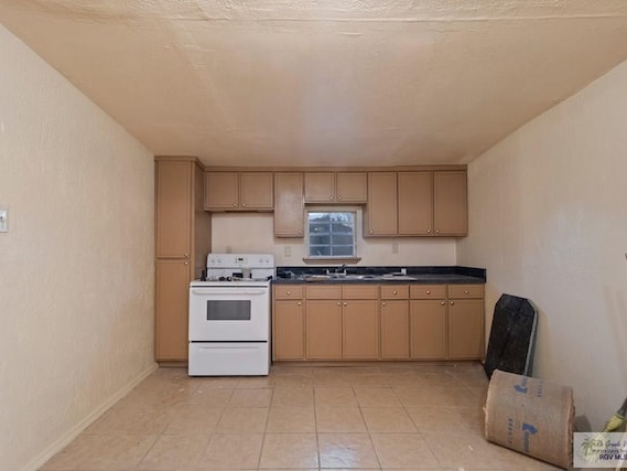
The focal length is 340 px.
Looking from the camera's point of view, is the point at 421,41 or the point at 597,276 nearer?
the point at 421,41

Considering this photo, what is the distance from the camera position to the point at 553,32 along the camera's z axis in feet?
5.31

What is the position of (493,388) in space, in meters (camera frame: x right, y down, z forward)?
(1.11, 0.95, 2.18)

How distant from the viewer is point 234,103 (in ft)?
7.51

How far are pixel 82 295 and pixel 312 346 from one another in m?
2.14

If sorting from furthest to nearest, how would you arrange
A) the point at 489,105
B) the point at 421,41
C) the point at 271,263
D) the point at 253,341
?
the point at 271,263 > the point at 253,341 > the point at 489,105 > the point at 421,41

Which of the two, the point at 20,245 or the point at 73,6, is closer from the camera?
the point at 73,6

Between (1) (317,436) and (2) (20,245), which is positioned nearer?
(2) (20,245)

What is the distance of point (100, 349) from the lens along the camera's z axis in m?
2.43

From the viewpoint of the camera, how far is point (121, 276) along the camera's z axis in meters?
2.76

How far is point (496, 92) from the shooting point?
2.19 m

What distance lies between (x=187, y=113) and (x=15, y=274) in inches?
56.6

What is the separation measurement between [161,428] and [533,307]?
285cm

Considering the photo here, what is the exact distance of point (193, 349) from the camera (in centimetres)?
325

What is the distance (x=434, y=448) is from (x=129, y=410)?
216 centimetres

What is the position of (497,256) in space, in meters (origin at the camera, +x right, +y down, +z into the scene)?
(1.72, 0.20, 3.28)

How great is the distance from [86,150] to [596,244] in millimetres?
3270

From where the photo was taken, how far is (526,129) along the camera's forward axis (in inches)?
108

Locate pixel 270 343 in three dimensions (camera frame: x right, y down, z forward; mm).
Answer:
(-451, 1122, 3566)

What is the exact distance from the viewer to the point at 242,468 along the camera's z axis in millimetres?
1903

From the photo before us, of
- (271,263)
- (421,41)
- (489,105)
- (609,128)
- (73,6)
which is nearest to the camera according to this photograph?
(73,6)

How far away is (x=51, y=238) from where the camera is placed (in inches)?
75.9

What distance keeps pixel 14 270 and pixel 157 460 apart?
1299 millimetres
